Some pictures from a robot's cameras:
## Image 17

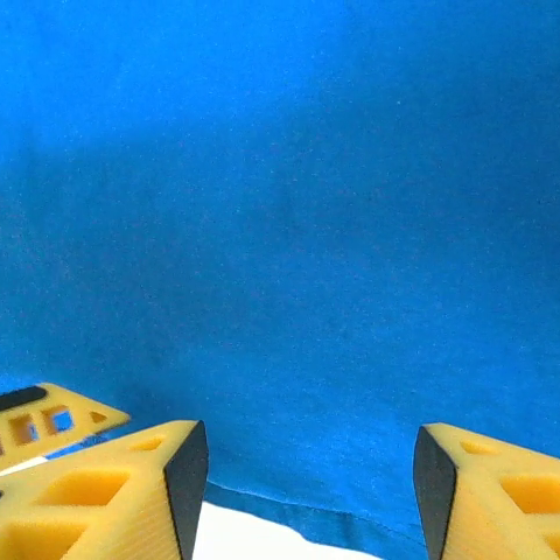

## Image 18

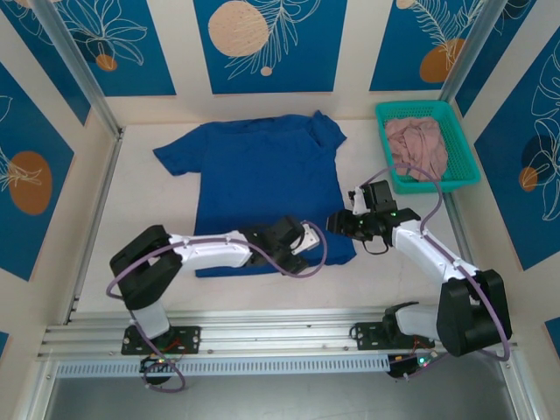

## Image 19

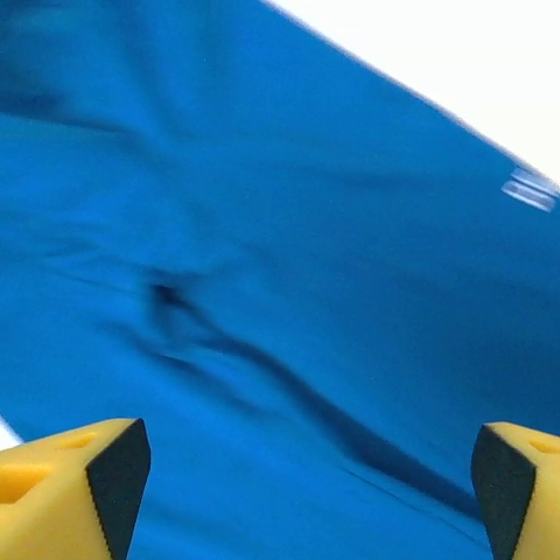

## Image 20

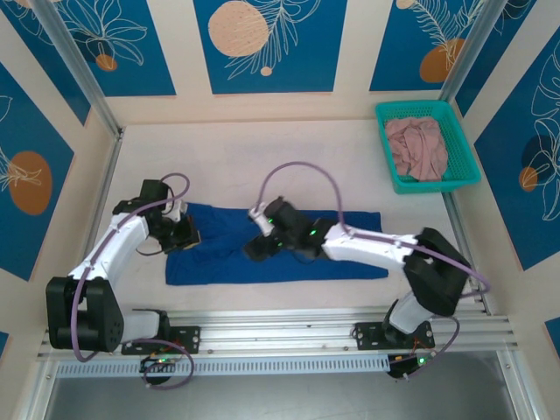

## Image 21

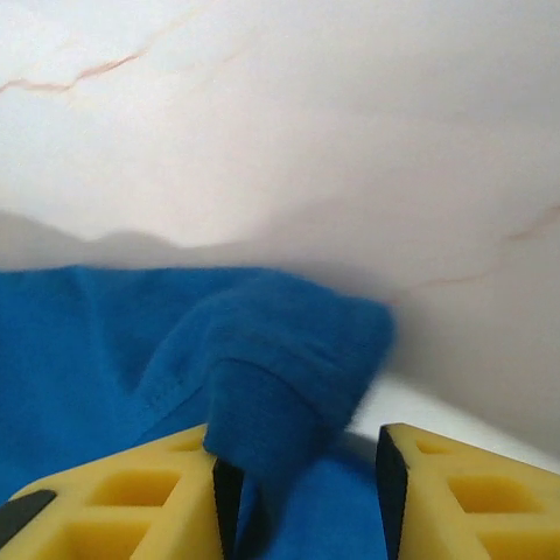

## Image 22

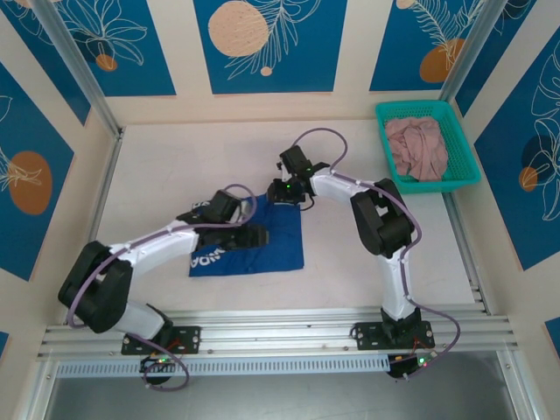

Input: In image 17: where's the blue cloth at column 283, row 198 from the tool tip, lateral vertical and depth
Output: The move is 11 millimetres to the left, 17 millimetres up and 114 millimetres forward.
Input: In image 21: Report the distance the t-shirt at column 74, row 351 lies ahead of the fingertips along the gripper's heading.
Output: 60 millimetres forward.
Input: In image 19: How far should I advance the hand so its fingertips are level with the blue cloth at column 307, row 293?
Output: Roughly 110 millimetres ahead of the tips.
